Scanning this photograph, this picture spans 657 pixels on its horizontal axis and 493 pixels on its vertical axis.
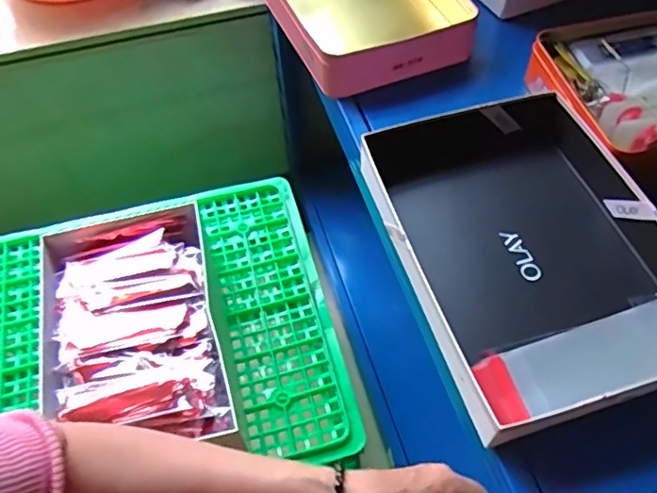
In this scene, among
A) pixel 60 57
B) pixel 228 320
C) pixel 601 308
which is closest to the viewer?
pixel 601 308

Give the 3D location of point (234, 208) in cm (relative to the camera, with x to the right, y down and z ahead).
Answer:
(-14.6, -5.8, 88.8)

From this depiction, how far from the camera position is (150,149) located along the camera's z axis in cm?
125.3

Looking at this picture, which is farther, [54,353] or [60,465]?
[54,353]

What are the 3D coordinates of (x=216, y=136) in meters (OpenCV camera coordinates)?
(-0.252, -0.247, 1.293)

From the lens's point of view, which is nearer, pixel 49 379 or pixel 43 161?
pixel 49 379

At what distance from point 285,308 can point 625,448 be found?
1.548ft

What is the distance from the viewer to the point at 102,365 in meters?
0.645

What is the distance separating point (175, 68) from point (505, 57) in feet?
2.159

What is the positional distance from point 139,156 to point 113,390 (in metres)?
0.740

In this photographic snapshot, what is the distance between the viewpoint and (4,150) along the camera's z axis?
1.159 m

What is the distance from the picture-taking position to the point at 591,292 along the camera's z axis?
50.0 centimetres

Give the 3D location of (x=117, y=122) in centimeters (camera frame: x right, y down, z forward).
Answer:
(-42.7, -25.1, 117.1)

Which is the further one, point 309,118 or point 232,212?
point 309,118

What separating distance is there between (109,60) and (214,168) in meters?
0.354

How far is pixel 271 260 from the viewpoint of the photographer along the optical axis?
0.834 m

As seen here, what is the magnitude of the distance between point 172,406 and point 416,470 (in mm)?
321

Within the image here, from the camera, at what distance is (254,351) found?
2.467 ft

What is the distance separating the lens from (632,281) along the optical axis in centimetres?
50.2

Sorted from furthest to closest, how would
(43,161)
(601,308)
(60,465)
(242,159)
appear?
(242,159) > (43,161) > (601,308) > (60,465)

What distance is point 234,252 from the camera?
2.798 ft

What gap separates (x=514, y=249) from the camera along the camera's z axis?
1.716 feet

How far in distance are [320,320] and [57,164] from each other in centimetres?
76.3
